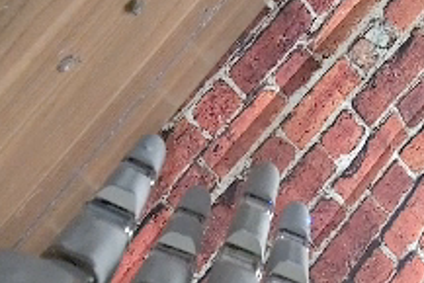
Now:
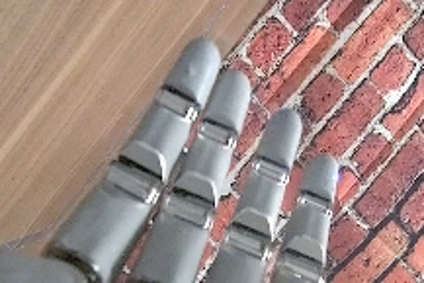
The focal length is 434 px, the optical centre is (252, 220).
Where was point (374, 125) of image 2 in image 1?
[325, 190]
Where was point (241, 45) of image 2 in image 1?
[187, 107]
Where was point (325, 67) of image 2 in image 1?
[274, 130]
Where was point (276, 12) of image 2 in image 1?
[224, 75]
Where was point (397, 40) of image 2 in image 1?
[346, 105]
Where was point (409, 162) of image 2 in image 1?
[362, 227]
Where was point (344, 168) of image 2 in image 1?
hidden
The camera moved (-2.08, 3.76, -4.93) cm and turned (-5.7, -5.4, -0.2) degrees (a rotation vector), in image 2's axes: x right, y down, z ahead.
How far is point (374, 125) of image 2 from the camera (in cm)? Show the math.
In image 1: (325, 190)
Lens distortion: small, but non-square pixels can throw off triangulation
Depth ≈ 83.9 cm
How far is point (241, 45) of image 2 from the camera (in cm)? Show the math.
In image 1: (187, 107)
Lens distortion: small, but non-square pixels can throw off triangulation
Depth ≈ 80.3 cm
